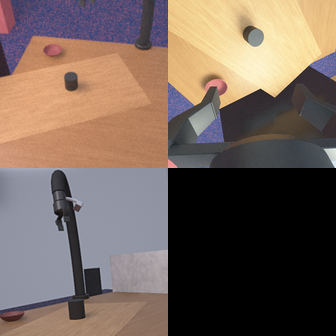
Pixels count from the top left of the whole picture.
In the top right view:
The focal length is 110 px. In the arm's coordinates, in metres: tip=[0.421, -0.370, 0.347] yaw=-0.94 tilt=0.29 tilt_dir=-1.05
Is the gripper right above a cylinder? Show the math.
Cylinder: at (253, 36)
Spot straight below the gripper: (219, 30)
Gap right in the image: about 0.103 m
Gap up in the image: about -0.013 m
Image right, in the arm's axes = (cos(yaw), sin(yaw)) = (cos(-0.94), sin(-0.94)) = (0.590, -0.808)
Image up, in the arm's axes = (-sin(yaw), cos(yaw)) = (0.808, 0.590)
Move = gap right * image right + gap up * image up = 0.103 * (0.590, -0.808) + (-0.013) * (0.808, 0.590) = (0.050, -0.091) m
New position = tip + move = (0.421, -0.370) + (0.050, -0.091) = (0.471, -0.461) m
Length of the move = sqrt(0.050^2 + (-0.091)^2) = 0.104 m
Lined up (within 0.02 m)? 0.104 >= 0.02, so no
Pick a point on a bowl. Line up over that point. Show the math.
Bowl: at (220, 85)
Spot straight below the gripper: (219, 30)
Gap right in the image: about -0.038 m
Gap up in the image: about -0.228 m
Image right, in the arm's axes = (cos(yaw), sin(yaw)) = (cos(-0.94), sin(-0.94)) = (0.590, -0.808)
Image up, in the arm's axes = (-sin(yaw), cos(yaw)) = (0.808, 0.590)
Move = gap right * image right + gap up * image up = -0.038 * (0.590, -0.808) + (-0.228) * (0.808, 0.590) = (-0.207, -0.104) m
New position = tip + move = (0.421, -0.370) + (-0.207, -0.104) = (0.214, -0.474) m
Length of the move = sqrt((-0.207)^2 + (-0.104)^2) = 0.232 m
Lined up before moving (within 0.02 m)? 0.232 >= 0.02, so no
